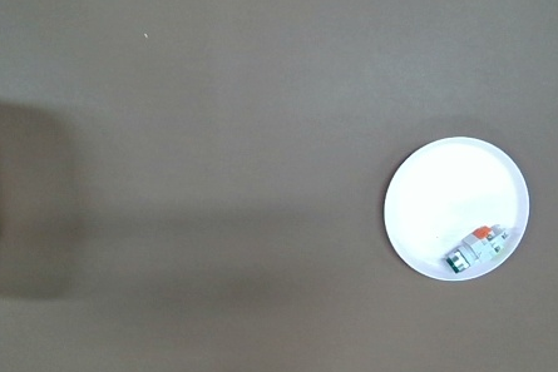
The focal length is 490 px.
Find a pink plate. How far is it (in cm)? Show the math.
Location: (433, 186)
Edges: (404, 261), (509, 156)
Span in the image = √((509 − 404)² + (261 − 156)²) = 148 px
Real span ≈ 18.7 cm
Depth = focal length × real span ÷ span in the image = 490 × 18.7 ÷ 148 = 61.9 cm
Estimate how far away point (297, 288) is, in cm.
64.9
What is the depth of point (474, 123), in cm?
61.4
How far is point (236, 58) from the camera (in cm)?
59.8
